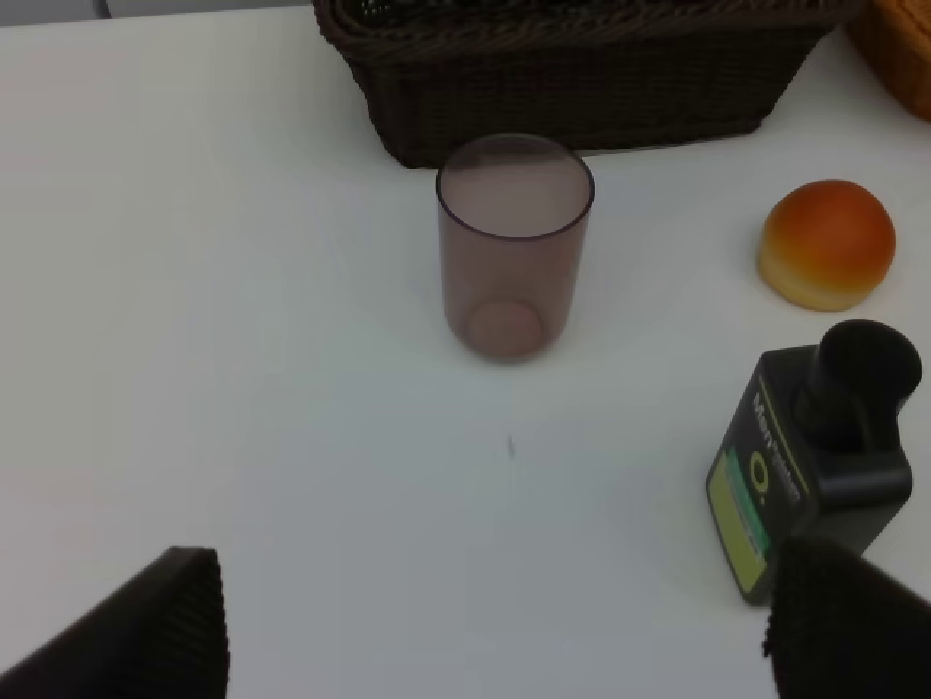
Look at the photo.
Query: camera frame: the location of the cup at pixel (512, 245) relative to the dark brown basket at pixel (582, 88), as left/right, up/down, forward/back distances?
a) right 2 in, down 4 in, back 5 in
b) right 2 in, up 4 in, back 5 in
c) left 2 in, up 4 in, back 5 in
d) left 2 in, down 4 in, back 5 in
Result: d) left 2 in, down 4 in, back 5 in
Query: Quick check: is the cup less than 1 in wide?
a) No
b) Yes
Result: a) No
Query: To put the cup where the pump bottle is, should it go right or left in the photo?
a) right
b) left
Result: a) right
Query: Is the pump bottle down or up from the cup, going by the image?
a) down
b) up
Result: a) down
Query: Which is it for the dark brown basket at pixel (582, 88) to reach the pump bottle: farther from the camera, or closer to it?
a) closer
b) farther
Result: a) closer
